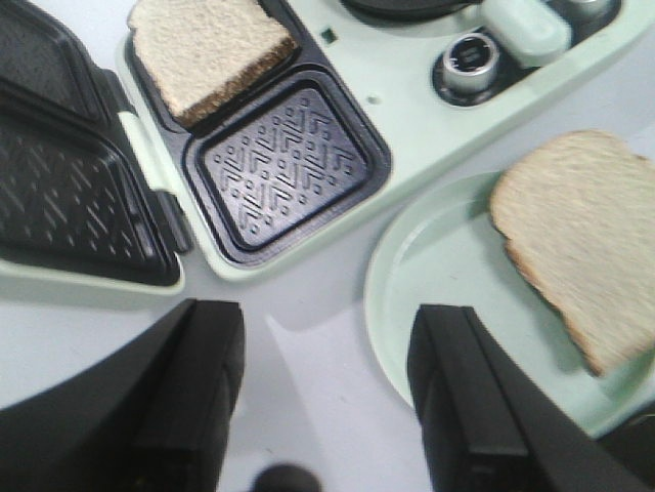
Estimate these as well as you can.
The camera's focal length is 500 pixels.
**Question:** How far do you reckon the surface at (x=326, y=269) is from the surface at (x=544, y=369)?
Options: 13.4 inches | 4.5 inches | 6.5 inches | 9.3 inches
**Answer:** 6.5 inches

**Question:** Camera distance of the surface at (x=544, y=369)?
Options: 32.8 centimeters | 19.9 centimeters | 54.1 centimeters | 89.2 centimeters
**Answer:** 32.8 centimeters

